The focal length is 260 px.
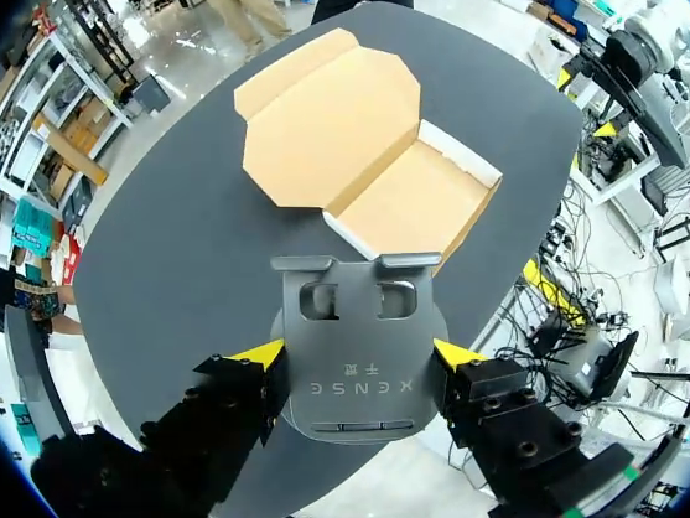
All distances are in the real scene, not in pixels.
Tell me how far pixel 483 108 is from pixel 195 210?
20.75 inches

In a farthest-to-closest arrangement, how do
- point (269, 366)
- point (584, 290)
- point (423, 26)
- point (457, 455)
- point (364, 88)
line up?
point (584, 290), point (457, 455), point (423, 26), point (364, 88), point (269, 366)

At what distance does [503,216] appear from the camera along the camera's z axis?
32.0cm

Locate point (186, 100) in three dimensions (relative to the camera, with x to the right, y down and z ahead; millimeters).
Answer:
(-1296, -1229, 1524)

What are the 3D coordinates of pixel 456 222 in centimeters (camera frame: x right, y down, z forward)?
(14.7, -4.8, 32.3)

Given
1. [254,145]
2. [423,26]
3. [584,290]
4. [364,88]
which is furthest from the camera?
[584,290]

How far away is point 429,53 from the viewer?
40.9cm

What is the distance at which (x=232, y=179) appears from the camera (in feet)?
1.230

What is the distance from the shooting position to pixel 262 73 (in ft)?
0.755

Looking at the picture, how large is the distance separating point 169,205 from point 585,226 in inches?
70.38

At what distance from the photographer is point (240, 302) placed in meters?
0.330

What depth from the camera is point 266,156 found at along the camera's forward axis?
0.859 feet

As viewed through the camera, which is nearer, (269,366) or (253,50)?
(269,366)

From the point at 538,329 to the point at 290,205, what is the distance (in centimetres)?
109.2

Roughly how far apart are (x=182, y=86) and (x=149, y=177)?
81.70 inches

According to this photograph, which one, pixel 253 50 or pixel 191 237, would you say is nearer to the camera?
pixel 191 237

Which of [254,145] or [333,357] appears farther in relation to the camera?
[254,145]

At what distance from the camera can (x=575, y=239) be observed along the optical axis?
1.002m

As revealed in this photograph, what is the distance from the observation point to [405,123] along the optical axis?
316 mm

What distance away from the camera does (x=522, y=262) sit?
303 mm

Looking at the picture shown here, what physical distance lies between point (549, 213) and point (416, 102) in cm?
26.7

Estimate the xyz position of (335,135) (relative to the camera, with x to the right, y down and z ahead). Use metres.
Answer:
(-0.013, -0.145, 0.284)

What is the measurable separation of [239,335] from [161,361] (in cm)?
16.8
